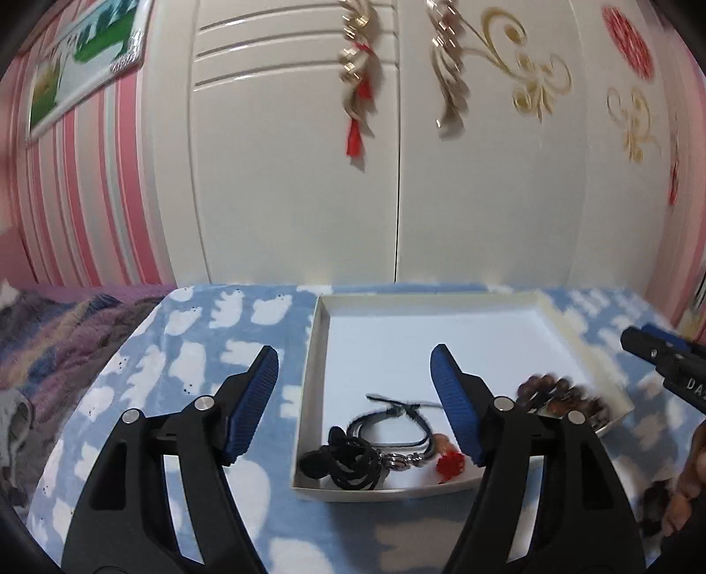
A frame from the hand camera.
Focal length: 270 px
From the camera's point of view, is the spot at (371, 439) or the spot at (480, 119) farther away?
the spot at (480, 119)

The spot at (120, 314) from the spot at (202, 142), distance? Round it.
29 inches

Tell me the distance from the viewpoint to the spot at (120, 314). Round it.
26 inches

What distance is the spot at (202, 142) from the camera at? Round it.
13 inches

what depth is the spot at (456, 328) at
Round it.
13 inches

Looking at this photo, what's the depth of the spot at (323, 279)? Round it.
17 inches

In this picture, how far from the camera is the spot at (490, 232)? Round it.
16 inches

